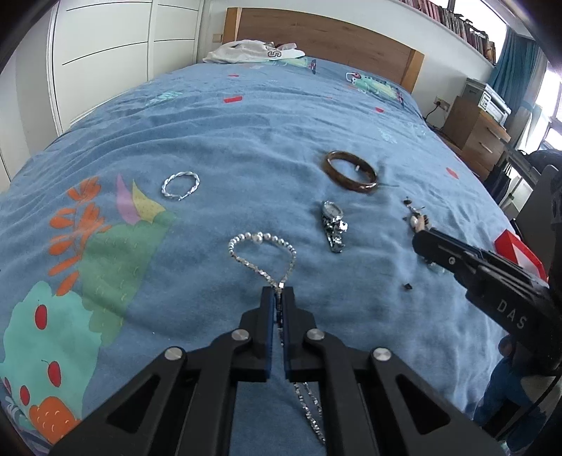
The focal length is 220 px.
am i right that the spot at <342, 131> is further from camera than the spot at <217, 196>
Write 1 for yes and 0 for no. 1
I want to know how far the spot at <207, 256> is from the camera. 15.5cm
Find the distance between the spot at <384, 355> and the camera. 6.3cm
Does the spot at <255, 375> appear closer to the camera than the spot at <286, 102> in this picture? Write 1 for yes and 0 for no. 1
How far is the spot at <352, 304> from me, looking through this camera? 14.9cm
